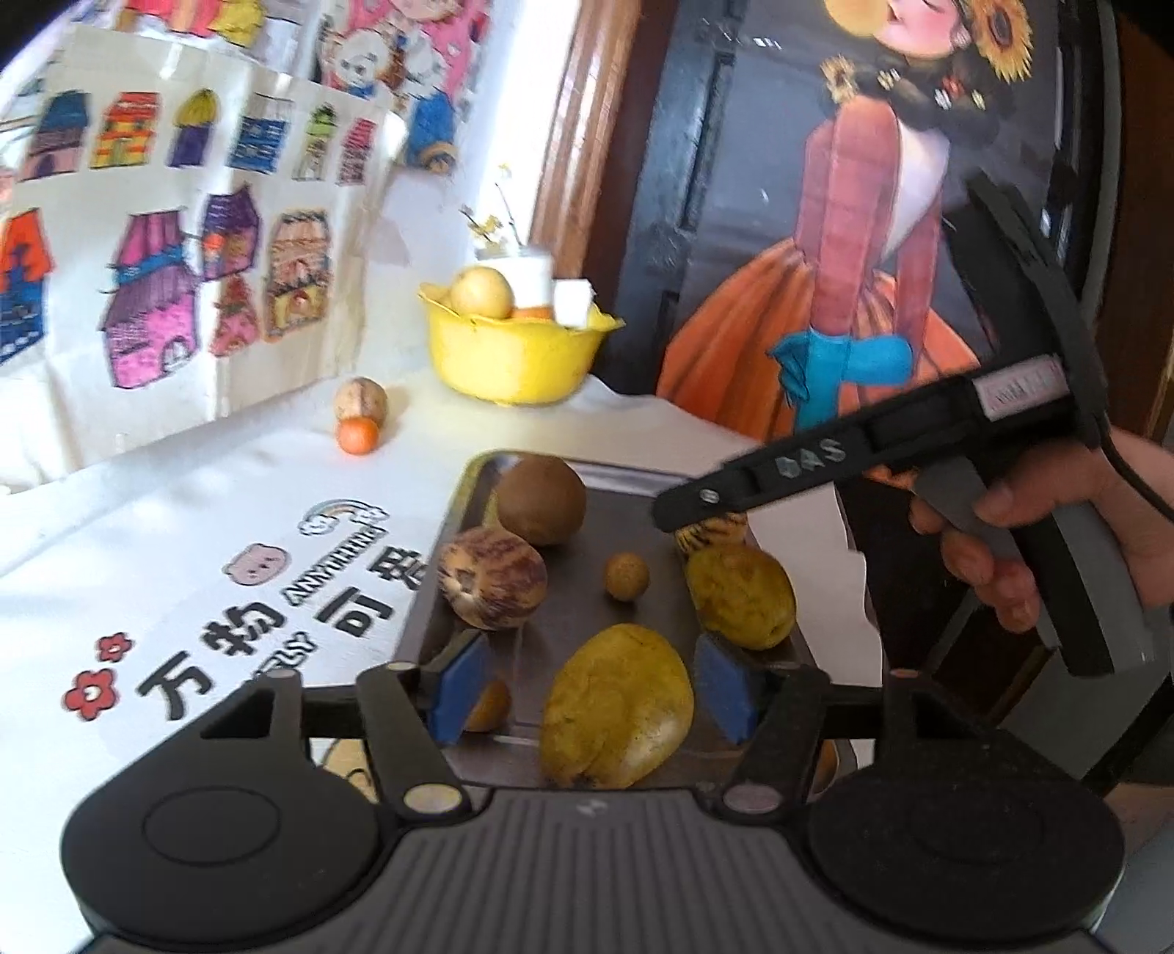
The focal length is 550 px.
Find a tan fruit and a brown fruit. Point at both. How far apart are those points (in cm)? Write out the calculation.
Tan fruit: pixel (743, 597), depth ≈ 26.3 cm
Brown fruit: pixel (491, 574), depth ≈ 24.7 cm
Difference in the image plane ≈ 12.3 cm
Depth difference = 26.3 − 24.7 = 1.6 cm
Distance = √(difference in the image plane² + depth difference²) = √(12.3² + 1.6²) = 12.4 cm
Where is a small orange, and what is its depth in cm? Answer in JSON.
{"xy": [356, 435], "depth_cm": 39.4}
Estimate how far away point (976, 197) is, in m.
0.121
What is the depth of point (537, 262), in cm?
50.0
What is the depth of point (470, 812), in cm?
5.8
